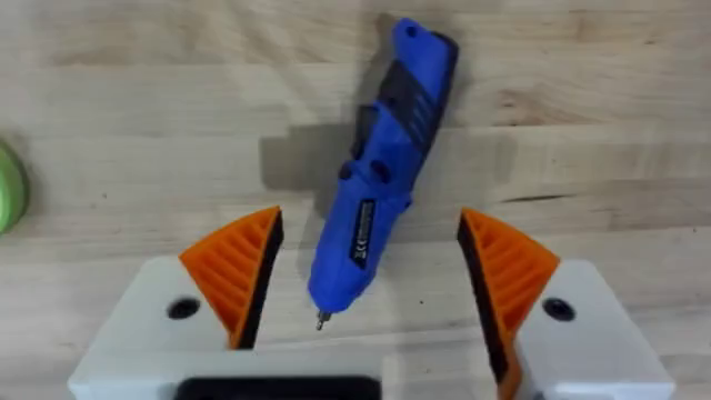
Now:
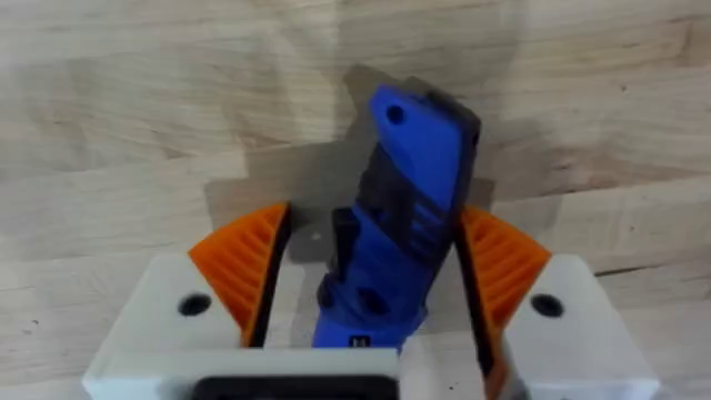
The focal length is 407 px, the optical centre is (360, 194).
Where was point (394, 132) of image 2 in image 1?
[409, 43]
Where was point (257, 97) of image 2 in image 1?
[316, 26]
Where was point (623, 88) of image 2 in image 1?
[545, 52]
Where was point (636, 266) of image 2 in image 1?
[558, 193]
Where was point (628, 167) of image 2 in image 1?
[549, 110]
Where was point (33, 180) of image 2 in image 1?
[150, 66]
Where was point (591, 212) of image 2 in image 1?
[526, 143]
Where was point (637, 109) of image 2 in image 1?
[553, 68]
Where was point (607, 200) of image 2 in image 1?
[536, 135]
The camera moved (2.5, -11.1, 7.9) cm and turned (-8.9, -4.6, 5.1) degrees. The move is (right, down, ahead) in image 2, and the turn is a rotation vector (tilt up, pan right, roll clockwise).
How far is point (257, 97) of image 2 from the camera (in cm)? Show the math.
Match in image 1: (316, 26)
Lens distortion: small
Corrected for the turn = (316, 26) rotated by (8.9, 4.6, -5.1) degrees = (328, -48)
Parallax in y = -48 − 97 = -145 px
Pixels from centre = -48 − 194 = -242 px
Depth = (focal length × move down − pixels from centre × move ahead) / parallax = (407 × (-11.1) − (-242) × 7.9) / (-145) = (-4517.7 − (-1911.8)) / (-145) = -2605.9 / (-145) = 18.0 cm
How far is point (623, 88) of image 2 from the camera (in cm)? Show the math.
Match in image 1: (545, 52)
Lens distortion: small
Corrected for the turn = (545, 52) rotated by (8.9, 4.6, -5.1) degrees = (584, -52)
Parallax in y = -52 − 88 = -140 px
Pixels from centre = -52 − 194 = -246 px
Depth = (focal length × move down − pixels from centre × move ahead) / parallax = (407 × (-11.1) − (-246) × 7.9) / (-140) = (-4517.7 − (-1943.4)) / (-140) = -2574.3 / (-140) = 18.4 cm
